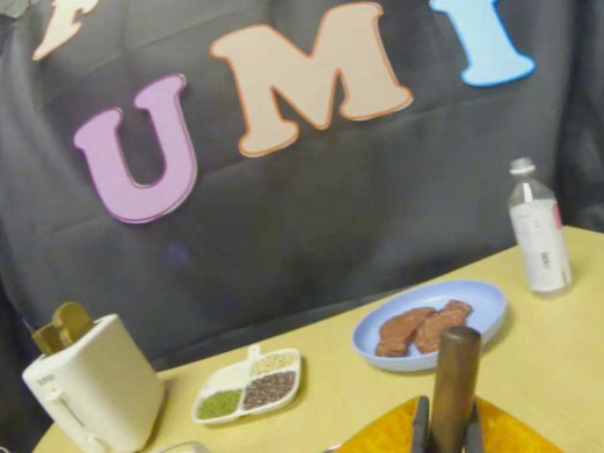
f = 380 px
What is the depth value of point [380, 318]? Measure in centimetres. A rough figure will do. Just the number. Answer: 54
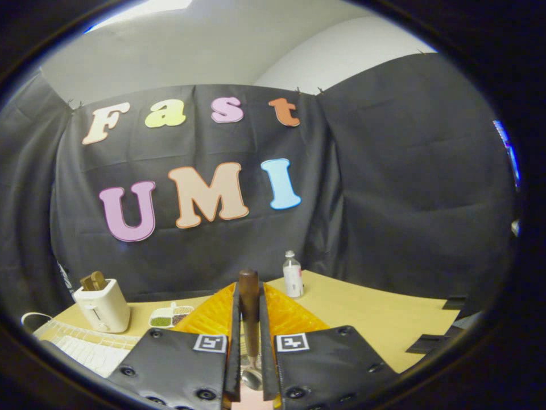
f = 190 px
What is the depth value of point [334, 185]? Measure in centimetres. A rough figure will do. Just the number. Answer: 116
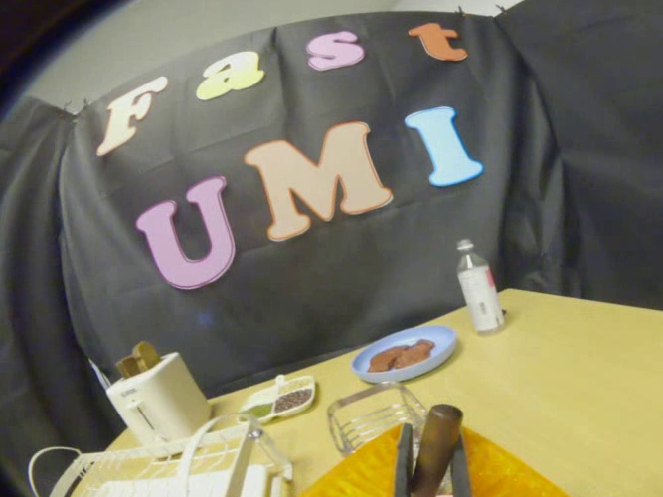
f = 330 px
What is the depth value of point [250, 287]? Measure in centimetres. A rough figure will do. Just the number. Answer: 94
